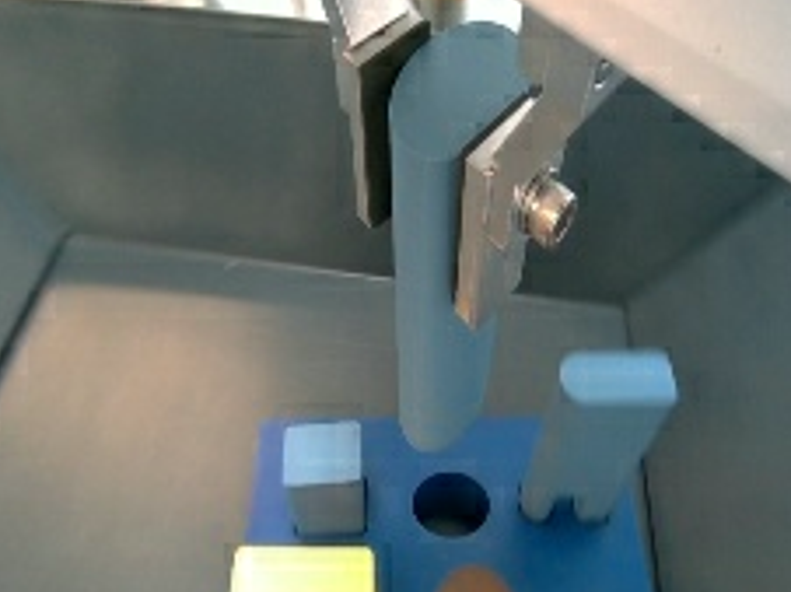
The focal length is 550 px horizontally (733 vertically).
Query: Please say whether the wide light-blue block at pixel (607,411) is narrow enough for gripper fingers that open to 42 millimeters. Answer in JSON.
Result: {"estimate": false}
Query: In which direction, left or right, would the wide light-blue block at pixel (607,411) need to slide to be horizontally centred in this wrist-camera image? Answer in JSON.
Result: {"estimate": "left"}
